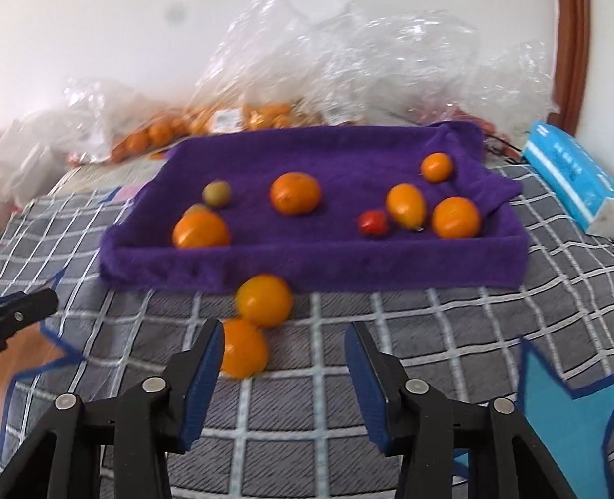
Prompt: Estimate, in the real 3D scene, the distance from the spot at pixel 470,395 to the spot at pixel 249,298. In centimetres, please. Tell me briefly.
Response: Approximately 14.8 cm.

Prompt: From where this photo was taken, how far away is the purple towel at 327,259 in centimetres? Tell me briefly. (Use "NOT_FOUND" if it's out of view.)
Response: That's 19.6 cm.

